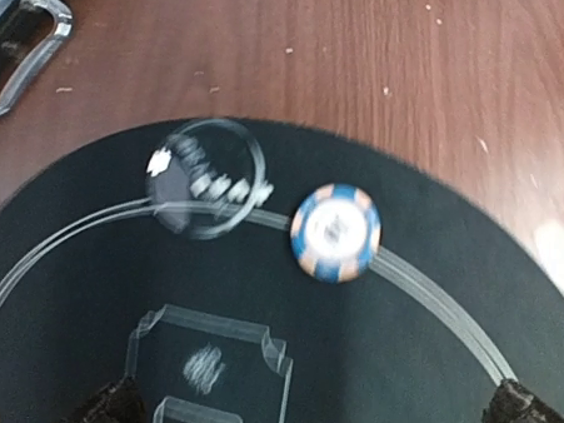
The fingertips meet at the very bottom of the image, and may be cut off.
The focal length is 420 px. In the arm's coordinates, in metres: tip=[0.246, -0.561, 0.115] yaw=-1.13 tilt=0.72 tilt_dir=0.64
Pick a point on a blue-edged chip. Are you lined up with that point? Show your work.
Blue-edged chip: at (337, 228)
Going straight down, the gripper lands at: (350, 360)
Error right in the picture ≈ -0.005 m
Error up in the picture ≈ 0.062 m
Picture right, in the arm's axes = (cos(yaw), sin(yaw)) = (cos(-1.13), sin(-1.13)) = (0.427, -0.904)
Picture up, in the arm's axes = (-sin(yaw), cos(yaw)) = (0.904, 0.427)
Move = error right × picture right + error up × picture up = -0.005 × (0.427, -0.904) + 0.062 × (0.904, 0.427) = (0.054, 0.031) m
Goal = tip + move = (0.246, -0.561) + (0.054, 0.031) = (0.300, -0.530) m
Distance to move = √(0.054² + 0.031²) = 0.062 m
Lined up (within 0.02 m)? 0.062 ≥ 0.02, so no
